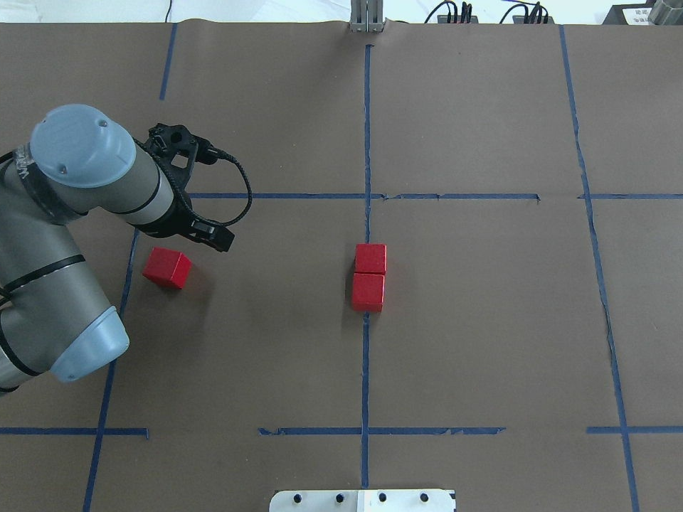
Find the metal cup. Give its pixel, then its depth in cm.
(664, 12), 107.7 cm
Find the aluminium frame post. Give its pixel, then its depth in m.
(366, 16), 0.992 m
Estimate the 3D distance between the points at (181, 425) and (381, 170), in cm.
54.1
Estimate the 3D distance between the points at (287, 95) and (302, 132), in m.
0.095
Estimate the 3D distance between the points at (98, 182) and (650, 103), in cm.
97.3
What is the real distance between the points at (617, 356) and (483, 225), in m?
0.305
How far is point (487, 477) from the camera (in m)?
0.735
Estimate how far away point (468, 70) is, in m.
1.000
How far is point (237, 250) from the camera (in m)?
0.858
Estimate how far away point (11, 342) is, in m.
0.463
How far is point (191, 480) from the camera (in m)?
0.731
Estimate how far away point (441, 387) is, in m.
0.784
